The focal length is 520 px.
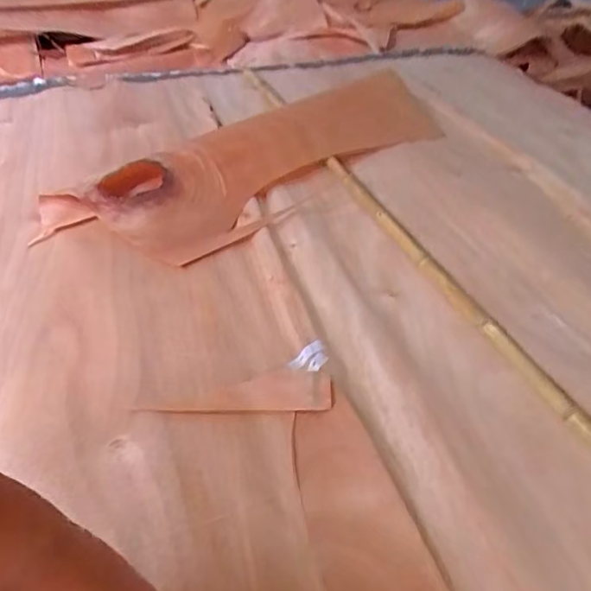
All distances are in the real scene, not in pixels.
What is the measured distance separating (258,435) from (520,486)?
23.6 centimetres

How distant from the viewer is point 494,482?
0.454 metres

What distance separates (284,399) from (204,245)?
0.879ft

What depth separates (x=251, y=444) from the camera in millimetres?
482

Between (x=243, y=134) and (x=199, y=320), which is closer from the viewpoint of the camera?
(x=199, y=320)

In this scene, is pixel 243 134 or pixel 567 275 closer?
pixel 567 275

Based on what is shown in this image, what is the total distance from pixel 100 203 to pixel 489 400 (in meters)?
0.555

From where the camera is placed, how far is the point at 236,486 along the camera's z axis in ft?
1.484

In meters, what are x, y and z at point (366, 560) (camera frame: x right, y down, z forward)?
(0.056, 0.209, 0.409)

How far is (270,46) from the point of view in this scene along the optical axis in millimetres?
1981

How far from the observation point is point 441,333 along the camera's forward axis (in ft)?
1.918

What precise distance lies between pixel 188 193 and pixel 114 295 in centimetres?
19.4

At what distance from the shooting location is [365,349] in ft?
1.855

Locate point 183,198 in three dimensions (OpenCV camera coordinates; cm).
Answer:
(-15.7, -13.7, 72.9)

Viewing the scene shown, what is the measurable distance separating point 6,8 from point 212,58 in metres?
0.680

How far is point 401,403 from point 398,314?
0.134m

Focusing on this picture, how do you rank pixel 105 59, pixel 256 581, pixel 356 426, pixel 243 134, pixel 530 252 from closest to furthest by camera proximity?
pixel 256 581 < pixel 356 426 < pixel 530 252 < pixel 243 134 < pixel 105 59

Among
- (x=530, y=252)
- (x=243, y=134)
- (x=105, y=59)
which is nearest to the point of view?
(x=530, y=252)

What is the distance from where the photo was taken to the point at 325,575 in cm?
40.3

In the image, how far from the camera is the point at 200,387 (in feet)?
1.740

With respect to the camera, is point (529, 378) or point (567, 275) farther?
point (567, 275)

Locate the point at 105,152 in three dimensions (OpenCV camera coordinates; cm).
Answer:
(-31.7, -23.9, 86.6)

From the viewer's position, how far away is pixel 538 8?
2.312 metres
